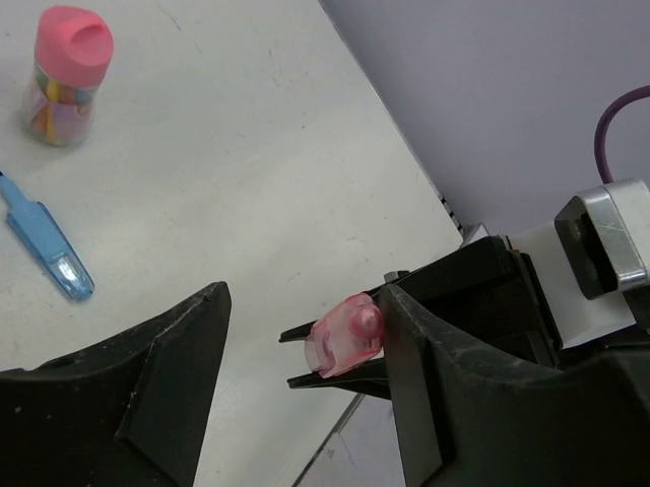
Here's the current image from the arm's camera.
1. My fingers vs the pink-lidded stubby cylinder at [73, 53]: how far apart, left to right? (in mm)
left by 147
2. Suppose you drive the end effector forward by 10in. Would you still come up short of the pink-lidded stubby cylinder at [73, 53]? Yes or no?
No
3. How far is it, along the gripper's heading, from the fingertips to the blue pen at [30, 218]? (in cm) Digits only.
12.6
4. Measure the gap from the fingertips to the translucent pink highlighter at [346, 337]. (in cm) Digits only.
2.3
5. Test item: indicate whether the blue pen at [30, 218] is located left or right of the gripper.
left
